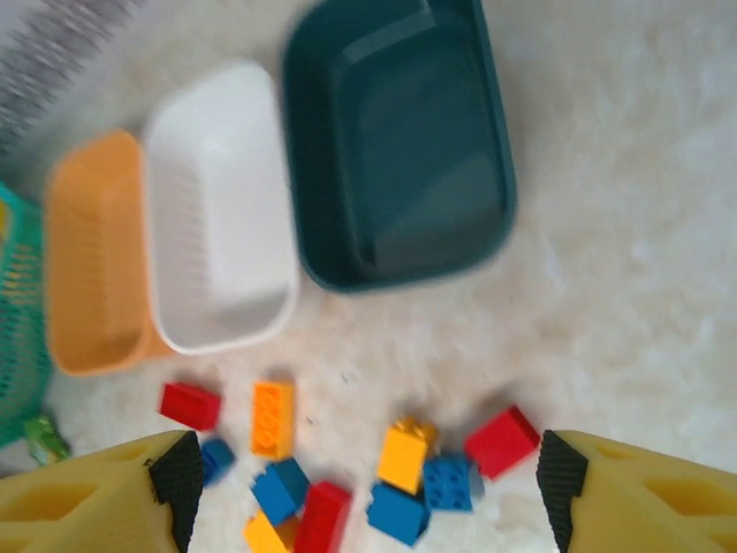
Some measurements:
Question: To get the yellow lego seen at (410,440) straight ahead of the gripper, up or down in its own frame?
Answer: down

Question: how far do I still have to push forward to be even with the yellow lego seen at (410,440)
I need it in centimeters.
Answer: 17.4 cm

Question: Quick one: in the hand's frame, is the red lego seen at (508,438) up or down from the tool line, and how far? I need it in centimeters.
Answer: down 14.8 cm

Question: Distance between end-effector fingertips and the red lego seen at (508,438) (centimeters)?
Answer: 23.1 cm

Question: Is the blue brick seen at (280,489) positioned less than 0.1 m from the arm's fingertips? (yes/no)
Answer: no

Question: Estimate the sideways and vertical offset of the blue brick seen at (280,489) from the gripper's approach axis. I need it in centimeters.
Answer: left 7.3 cm / down 24.3 cm

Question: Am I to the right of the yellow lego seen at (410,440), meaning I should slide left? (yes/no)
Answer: no

